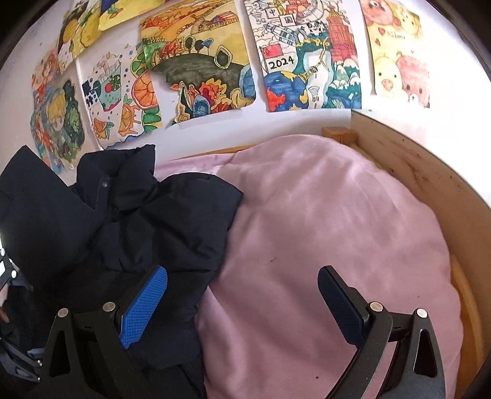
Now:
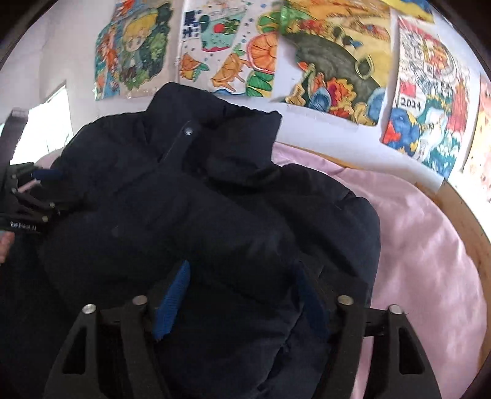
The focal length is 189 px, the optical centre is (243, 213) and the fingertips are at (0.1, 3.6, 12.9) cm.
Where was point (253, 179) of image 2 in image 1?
[143, 200]
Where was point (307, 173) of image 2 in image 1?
[171, 179]
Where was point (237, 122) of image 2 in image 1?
[125, 165]
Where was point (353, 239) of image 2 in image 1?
[182, 215]
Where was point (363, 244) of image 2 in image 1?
[191, 216]
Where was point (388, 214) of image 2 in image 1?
[258, 176]
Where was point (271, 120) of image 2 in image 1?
[145, 153]
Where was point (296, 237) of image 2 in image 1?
[155, 228]
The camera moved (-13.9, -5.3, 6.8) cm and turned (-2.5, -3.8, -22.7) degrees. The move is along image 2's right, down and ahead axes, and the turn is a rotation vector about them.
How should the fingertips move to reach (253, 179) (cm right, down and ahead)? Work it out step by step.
In image 1: (143, 200)
Lens distortion: too large to triangulate
Estimated depth ~ 23.2 cm
Right of the camera = (x - centre x) * depth / focal length = (253 - 243) * 23.2 / 189 = 1.2 cm
Down from the camera = (y - centre y) * depth / focal length = (179 - 213) * 23.2 / 189 = -4.2 cm
Offset = (right, down, depth) - fingertips = (1.2, -4.2, 23.2) - (0.1, 3.6, 12.9) = (1.1, -7.8, 10.3) cm
If I closed now, would that point be between the fingertips? no
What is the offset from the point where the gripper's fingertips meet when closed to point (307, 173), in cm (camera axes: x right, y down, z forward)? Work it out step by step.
In image 1: (171, 179)
Lens distortion: too large to triangulate
Estimated depth ~ 21.4 cm
Right of the camera ~ 7.7 cm
Down from the camera ~ -4.7 cm
Offset = (right, down, depth) - fingertips = (7.7, -4.7, 21.4) - (0.1, 3.6, 12.9) = (7.6, -8.3, 8.5) cm
If I closed now, would that point be between the fingertips? no
